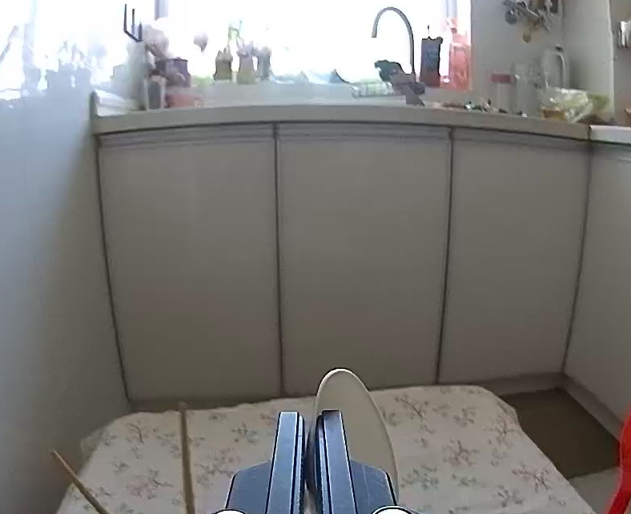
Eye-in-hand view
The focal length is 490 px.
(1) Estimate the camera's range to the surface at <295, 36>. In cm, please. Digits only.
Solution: 162.1
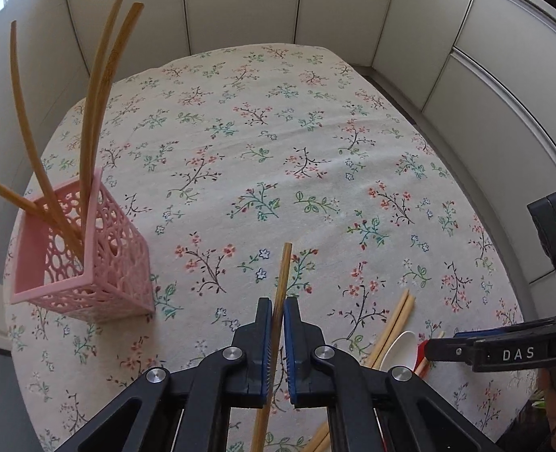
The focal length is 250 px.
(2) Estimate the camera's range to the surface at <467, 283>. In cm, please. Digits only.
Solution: 21.3
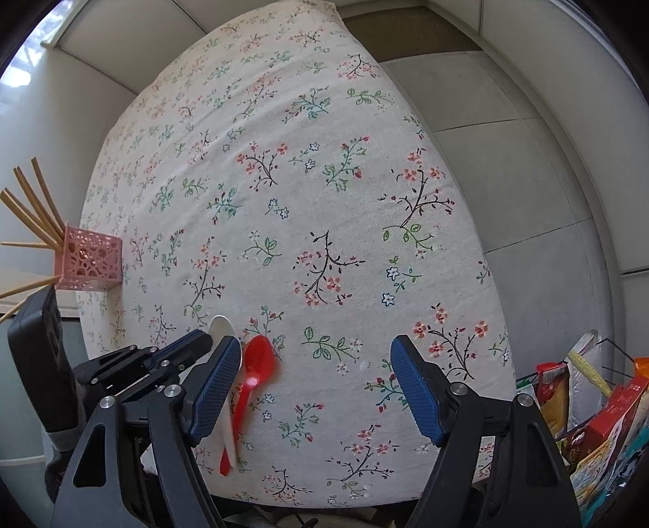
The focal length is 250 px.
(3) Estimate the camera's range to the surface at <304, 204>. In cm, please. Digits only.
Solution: 19.5
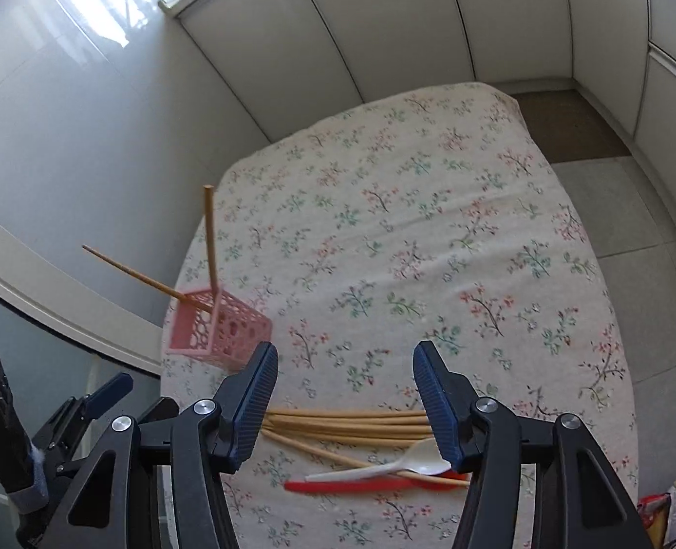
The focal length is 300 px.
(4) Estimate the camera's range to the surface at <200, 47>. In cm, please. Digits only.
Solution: 70.7
